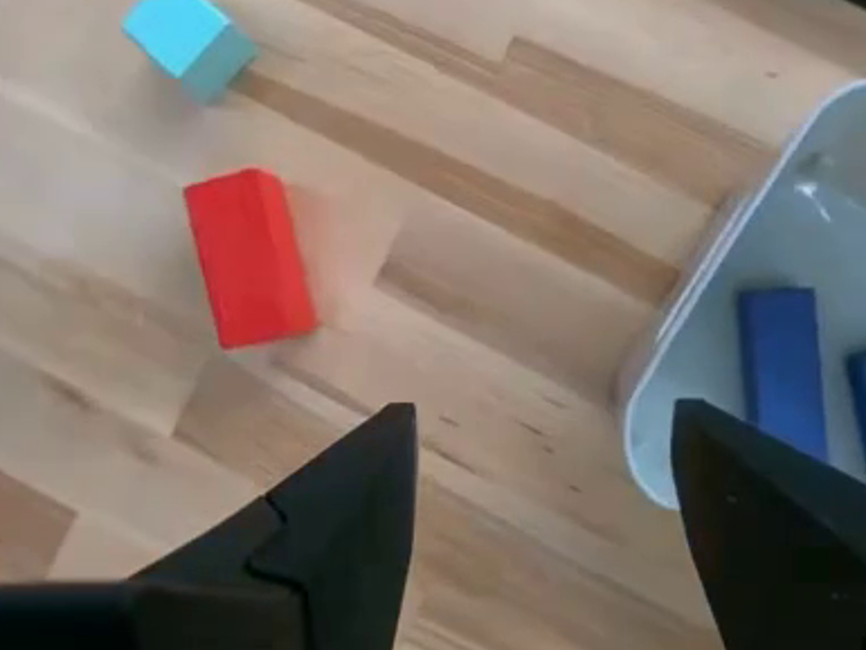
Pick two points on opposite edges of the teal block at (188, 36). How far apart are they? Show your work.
Actual size ≈ 3.1 cm
Edges: (159, 69), (216, 5)
Apparent size = √((216 − 159)² + (69 − 5)²) = 86 px
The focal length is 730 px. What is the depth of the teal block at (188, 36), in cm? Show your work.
Distance from the camera = focal length × actual size ÷ apparent size = 730 × 3.1 ÷ 86 = 26.3 cm
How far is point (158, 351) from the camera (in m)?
0.290
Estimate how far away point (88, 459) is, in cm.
29.0
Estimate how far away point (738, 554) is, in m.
0.083
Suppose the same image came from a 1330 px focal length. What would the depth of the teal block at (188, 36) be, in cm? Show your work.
Distance from the camera = focal length × actual size ÷ apparent size = 1330 × 3.1 ÷ 86 = 47.9 cm
